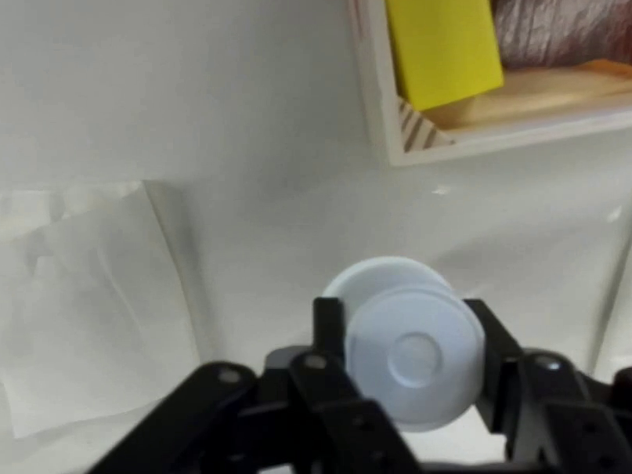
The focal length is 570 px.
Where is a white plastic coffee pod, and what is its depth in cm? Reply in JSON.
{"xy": [414, 328], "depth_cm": 14.3}
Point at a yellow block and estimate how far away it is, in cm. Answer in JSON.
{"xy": [446, 46], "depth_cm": 17.7}
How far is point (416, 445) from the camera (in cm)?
25.4
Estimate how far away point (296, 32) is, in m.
0.206
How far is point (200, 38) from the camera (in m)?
0.208
